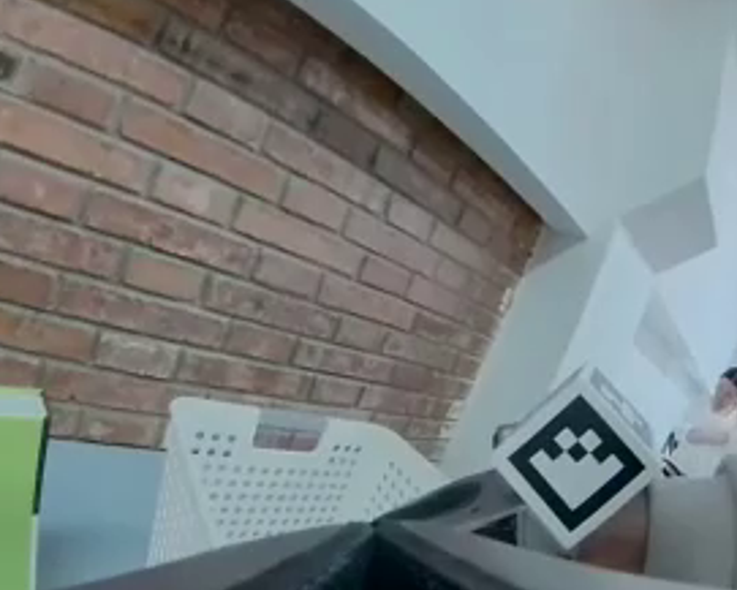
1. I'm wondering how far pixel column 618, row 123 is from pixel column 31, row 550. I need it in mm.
1199 millimetres
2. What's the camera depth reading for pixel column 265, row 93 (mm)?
543 millimetres
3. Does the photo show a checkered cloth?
No
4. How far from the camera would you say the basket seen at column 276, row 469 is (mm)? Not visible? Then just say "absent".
387 millimetres
